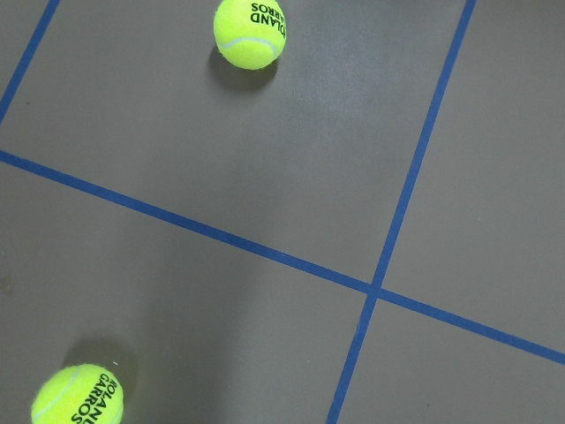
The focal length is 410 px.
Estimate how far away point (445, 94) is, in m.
0.420
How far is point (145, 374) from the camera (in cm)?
37.5
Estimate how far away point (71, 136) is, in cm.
39.6
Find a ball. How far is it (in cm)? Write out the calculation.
Pixel: (250, 26)
Edge pixels: (214, 34), (286, 34)
Apparent size = 286 - 214 = 72 px
Real size ≈ 6.5 cm
Distance from the camera = focal length · real size / apparent size = 410 · 6.5 / 72 = 37.0 cm
